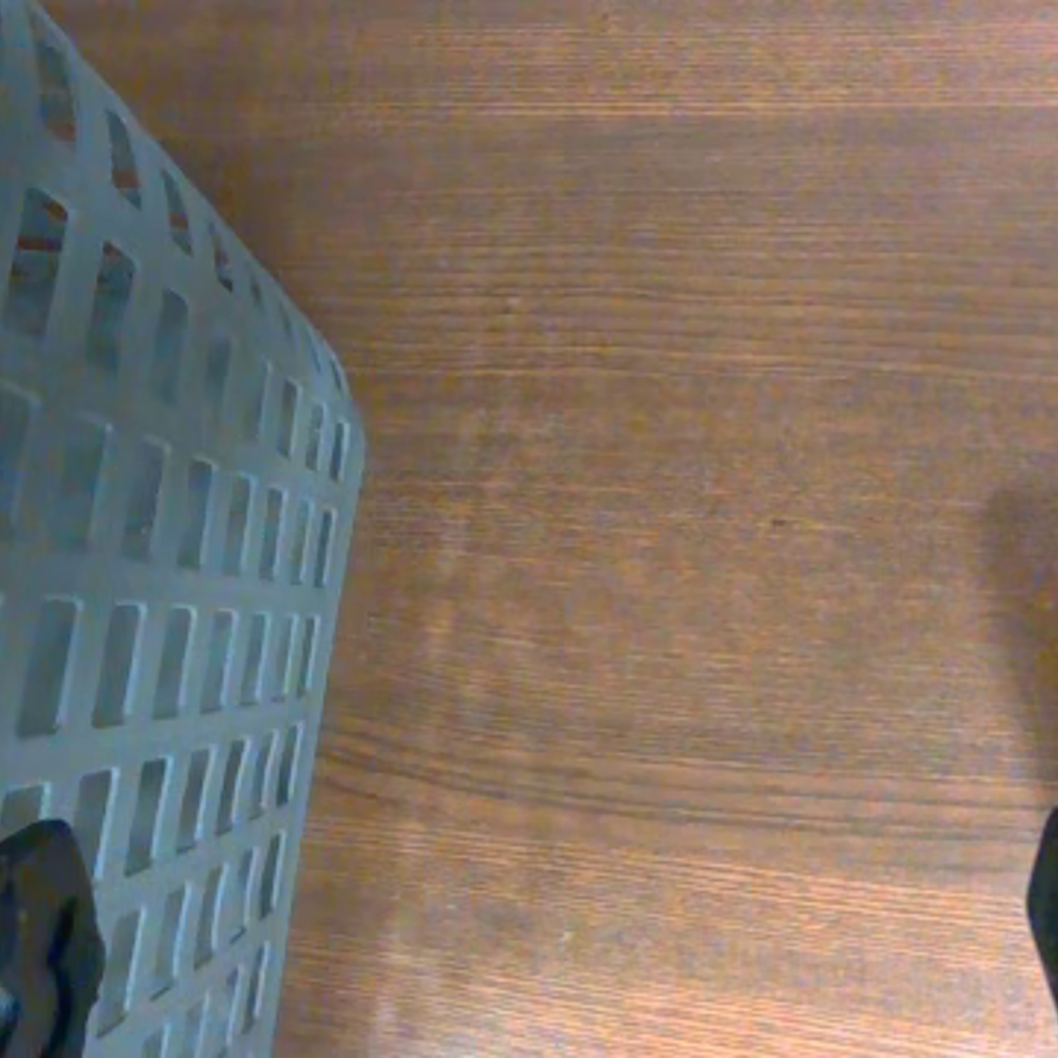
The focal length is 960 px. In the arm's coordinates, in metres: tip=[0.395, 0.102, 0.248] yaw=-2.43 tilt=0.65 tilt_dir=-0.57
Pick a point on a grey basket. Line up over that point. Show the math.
Grey basket: pixel (7, 615)
Where the gripper would land: (716, 737)
Gap right in the picture ≈ -0.116 m
Gap up in the picture ≈ 0.030 m
Picture right, in the arm's axes = (cos(yaw), sin(yaw)) = (cos(-2.43), sin(-2.43)) = (-0.757, -0.653)
Picture up, in the arm's axes = (-sin(yaw), cos(yaw)) = (0.653, -0.757)
Move = gap right · picture right + gap up · picture up = -0.116 · (-0.757, -0.653) + 0.030 · (0.653, -0.757) = (0.107, 0.053) m
Target = tip + move = (0.395, 0.102) + (0.107, 0.053) = (0.502, 0.155) m
Length of the move = √(0.107² + 0.053²) = 0.119 m
Lined up already (within 0.02 m)? 0.119 ≥ 0.02, so no
